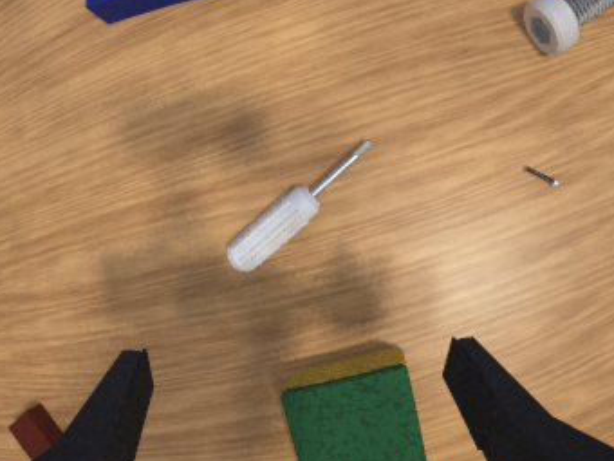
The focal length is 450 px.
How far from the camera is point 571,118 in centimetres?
21.2

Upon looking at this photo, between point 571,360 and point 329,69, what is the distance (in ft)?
0.682

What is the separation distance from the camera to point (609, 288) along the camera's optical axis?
210 mm

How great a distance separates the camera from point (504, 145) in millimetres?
218

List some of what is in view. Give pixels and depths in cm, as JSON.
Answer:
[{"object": "block", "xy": [35, 431], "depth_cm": 24.0}, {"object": "bolt", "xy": [542, 176], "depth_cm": 21.2}, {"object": "screwdriver", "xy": [284, 219], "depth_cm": 21.6}, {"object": "sponge", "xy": [360, 445], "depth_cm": 19.5}]

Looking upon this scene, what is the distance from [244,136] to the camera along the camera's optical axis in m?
0.236

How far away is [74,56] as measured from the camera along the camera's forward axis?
0.823 feet

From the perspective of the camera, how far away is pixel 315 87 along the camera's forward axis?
23.0cm

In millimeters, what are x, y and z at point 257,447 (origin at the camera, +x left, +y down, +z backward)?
(25, 125, -237)

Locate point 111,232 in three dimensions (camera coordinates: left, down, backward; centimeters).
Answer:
(11.4, 0.3, -24.8)

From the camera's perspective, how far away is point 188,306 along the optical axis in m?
0.241

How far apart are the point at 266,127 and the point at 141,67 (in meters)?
0.088

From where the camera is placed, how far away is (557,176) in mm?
214
